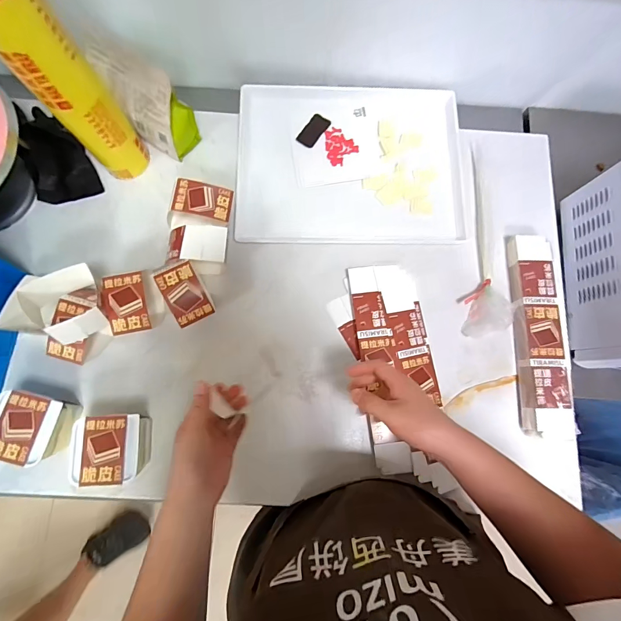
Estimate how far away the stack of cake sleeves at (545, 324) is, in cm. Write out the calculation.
Endpoints: (531, 235), (548, 438)
True span: about 35.5 cm
Apparent span = sqrt((548 - 531)^2 + (438 - 235)^2) = 204 px
Focal length: about 350 px
Depth = focal length * true span / apparent span = 350 * 35.5 / 204 = 60.9 cm
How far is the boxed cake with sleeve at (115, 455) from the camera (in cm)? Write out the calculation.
Endpoints: (71, 450), (151, 450)
True span: about 12.2 cm
Apparent span = 151 - 71 = 80 px
Depth = focal length * true span / apparent span = 350 * 12.2 / 80 = 53.4 cm
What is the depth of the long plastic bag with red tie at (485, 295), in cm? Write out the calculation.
Endpoints: (471, 150), (494, 332)
True span: about 34.0 cm
Apparent span = sqrt((494 - 471)^2 + (332 - 150)^2) = 183 px
Depth = focal length * true span / apparent span = 350 * 34.0 / 183 = 65.0 cm
